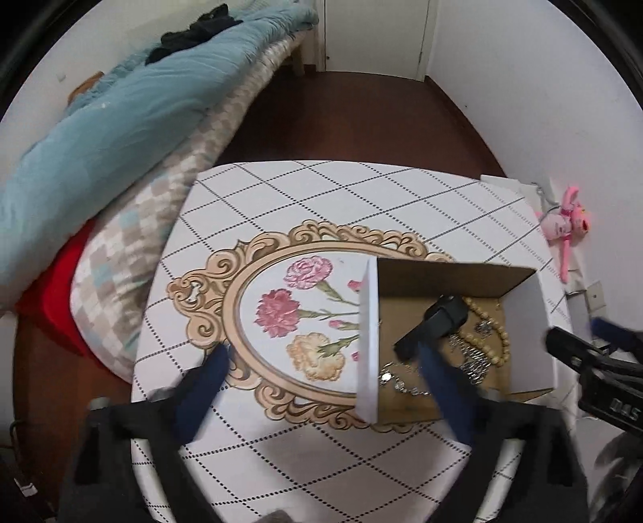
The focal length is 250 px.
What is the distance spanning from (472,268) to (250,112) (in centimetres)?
150.1

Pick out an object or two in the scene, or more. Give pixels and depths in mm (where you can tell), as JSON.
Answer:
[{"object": "tan bead necklace", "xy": [498, 342]}, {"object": "worktop", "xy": [321, 193], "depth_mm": 298}, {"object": "black watch", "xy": [435, 324], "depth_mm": 178}, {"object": "gilt-framed flower motif", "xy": [297, 318], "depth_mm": 229}]

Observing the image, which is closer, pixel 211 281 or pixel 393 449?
pixel 393 449

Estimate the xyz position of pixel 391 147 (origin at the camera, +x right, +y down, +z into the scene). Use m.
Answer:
(0.325, -0.599, 1.035)

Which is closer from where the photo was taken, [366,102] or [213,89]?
[213,89]

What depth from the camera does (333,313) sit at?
0.760 ft

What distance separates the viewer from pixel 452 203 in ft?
0.97

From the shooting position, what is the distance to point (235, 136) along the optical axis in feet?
3.54

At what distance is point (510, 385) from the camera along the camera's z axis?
7.32 inches

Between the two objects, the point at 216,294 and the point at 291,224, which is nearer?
the point at 216,294

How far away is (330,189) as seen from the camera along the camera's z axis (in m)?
0.30

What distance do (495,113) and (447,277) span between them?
4.206 ft

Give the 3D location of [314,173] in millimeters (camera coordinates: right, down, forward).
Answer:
(-12, -135, 315)

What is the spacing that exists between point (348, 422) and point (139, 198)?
1.282ft

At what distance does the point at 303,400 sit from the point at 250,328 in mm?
83

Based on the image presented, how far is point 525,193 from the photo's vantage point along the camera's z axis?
2.032 ft

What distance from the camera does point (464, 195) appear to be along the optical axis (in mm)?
304

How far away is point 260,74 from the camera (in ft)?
1.94
